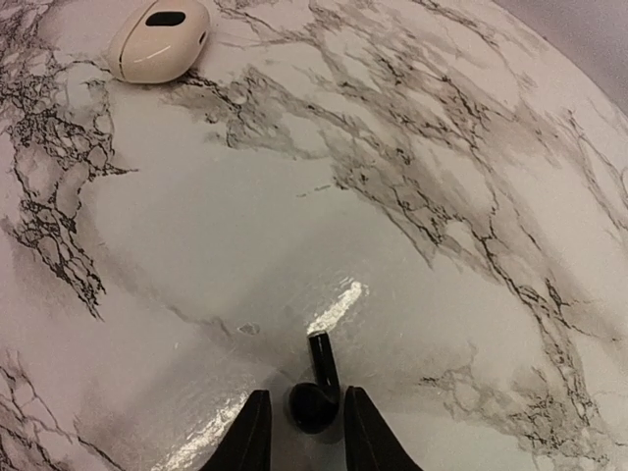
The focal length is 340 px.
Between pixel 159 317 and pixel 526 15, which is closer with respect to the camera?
pixel 159 317

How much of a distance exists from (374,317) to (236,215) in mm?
59

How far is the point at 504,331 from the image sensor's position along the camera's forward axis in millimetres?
108

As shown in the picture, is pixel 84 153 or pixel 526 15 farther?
pixel 526 15

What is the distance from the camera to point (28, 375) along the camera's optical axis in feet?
0.296

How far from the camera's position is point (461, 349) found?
106 millimetres

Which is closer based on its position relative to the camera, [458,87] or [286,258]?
[286,258]

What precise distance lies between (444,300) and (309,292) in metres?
0.048

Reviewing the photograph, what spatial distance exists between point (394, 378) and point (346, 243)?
4.9 cm

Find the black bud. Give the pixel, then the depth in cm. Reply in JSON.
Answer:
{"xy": [317, 401], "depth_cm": 8.9}

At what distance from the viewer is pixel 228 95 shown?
0.137 m

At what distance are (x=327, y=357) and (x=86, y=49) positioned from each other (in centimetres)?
20.4

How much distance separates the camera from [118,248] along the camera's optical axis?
0.362ft

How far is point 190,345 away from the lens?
10.1cm

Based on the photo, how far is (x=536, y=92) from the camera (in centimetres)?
15.8

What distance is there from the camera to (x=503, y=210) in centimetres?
12.6

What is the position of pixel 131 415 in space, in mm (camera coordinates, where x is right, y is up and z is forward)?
(-58, -60, 91)

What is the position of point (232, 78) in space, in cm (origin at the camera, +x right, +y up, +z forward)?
(-3.4, 7.1, 14.1)
